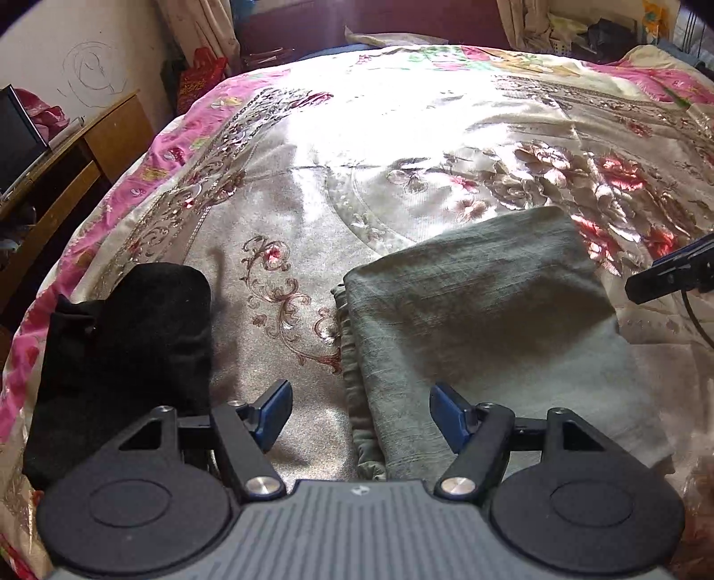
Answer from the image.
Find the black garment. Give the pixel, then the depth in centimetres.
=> (121,348), 23.7 centimeters
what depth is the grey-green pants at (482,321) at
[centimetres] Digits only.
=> 20.1
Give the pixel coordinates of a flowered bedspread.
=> (357,156)
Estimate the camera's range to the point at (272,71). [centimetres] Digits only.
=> 91.5
